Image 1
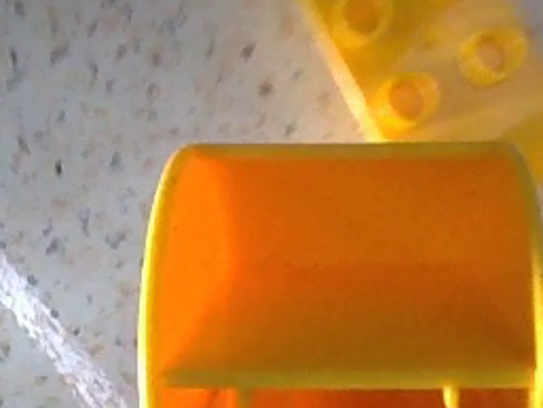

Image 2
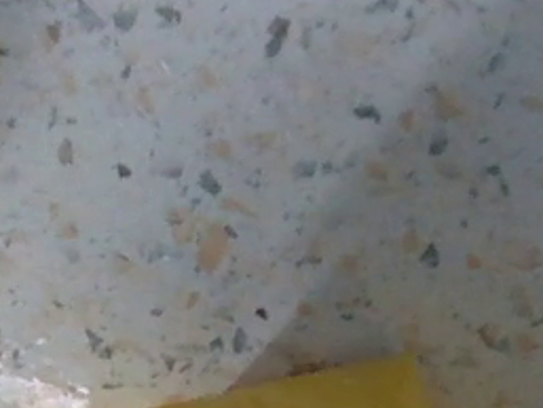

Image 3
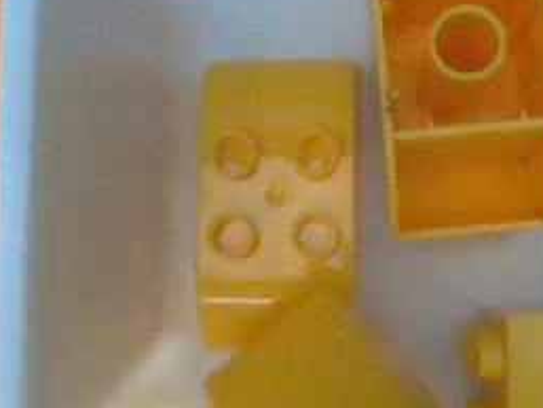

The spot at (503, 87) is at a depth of 144 mm.
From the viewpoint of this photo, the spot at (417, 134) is 135 mm away.
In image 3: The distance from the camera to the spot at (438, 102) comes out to 145 mm.
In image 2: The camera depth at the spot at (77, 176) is 97 mm.
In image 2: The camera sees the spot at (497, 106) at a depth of 86 mm.
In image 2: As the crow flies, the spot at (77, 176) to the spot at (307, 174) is 27 mm.
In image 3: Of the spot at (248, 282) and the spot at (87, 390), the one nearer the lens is the spot at (87, 390).
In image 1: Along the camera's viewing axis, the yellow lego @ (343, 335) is 74 mm out.
